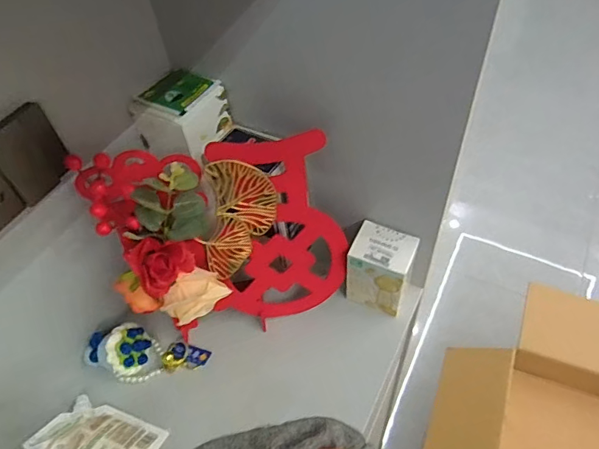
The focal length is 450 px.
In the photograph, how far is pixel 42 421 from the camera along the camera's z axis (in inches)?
19.48

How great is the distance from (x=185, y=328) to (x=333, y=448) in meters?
0.223

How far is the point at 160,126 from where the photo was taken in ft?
1.556

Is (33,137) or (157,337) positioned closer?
(33,137)

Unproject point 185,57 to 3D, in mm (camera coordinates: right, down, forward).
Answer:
(-126, -186, 502)

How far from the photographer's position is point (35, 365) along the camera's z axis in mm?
486

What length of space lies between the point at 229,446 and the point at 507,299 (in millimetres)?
1444

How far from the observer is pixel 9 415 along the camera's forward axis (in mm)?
468

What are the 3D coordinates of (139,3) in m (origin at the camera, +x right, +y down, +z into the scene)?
(-0.157, -0.217, 0.442)

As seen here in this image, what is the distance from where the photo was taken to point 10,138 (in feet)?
1.190

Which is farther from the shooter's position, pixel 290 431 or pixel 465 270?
pixel 465 270

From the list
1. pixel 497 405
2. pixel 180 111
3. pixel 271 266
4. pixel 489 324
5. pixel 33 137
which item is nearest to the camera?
pixel 33 137

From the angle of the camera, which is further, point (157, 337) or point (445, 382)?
point (445, 382)

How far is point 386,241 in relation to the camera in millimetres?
517

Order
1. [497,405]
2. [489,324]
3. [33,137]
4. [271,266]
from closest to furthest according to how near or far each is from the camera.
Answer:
1. [33,137]
2. [271,266]
3. [497,405]
4. [489,324]

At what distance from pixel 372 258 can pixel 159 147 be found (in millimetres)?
269

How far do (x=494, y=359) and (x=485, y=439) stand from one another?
7.91 inches

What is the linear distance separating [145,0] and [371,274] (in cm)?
36.9

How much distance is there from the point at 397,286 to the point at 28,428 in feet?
1.404

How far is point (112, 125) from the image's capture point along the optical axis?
1.541ft

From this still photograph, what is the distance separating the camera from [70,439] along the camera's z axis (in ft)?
1.510

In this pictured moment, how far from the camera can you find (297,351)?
60.8 centimetres

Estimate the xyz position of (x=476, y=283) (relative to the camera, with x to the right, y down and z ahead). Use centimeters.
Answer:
(66.5, 22.1, 169.7)
